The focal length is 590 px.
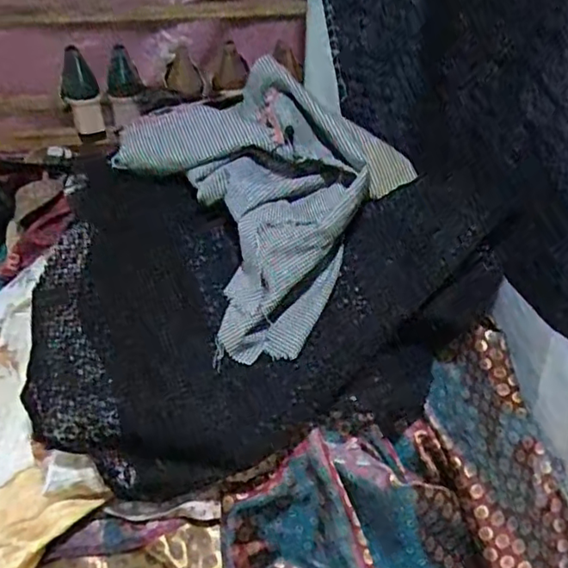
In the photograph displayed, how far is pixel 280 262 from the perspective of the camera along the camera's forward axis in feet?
1.961

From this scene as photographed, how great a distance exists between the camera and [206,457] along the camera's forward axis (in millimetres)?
634

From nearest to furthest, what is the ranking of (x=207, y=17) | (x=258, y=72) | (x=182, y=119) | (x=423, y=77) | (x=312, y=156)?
(x=312, y=156), (x=258, y=72), (x=182, y=119), (x=423, y=77), (x=207, y=17)

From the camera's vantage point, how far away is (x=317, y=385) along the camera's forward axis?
2.019 feet

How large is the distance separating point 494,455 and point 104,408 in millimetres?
477

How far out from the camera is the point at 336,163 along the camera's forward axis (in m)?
0.640

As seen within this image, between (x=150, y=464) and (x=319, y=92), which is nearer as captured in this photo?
(x=150, y=464)

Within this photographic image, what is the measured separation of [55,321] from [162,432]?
19.7 centimetres

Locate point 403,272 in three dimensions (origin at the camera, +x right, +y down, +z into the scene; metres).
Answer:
(0.130, -0.013, 0.647)

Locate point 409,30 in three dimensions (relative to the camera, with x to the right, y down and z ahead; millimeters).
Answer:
(215, -435, 1017)

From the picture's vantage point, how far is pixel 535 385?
82.0cm

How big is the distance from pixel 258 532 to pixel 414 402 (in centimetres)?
23.2

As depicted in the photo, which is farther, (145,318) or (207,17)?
(207,17)

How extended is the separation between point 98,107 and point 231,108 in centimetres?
42.2

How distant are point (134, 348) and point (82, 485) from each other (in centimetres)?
16.9

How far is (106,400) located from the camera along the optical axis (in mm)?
619

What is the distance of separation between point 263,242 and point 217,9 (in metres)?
0.716

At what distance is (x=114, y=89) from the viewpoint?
1001mm

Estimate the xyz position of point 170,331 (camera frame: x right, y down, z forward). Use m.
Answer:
(-0.124, 0.052, 0.649)

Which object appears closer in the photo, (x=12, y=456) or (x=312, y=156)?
(x=312, y=156)

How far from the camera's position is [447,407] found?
697mm

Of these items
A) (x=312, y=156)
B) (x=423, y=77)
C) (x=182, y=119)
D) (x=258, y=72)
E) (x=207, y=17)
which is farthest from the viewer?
(x=207, y=17)

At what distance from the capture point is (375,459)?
0.661 meters
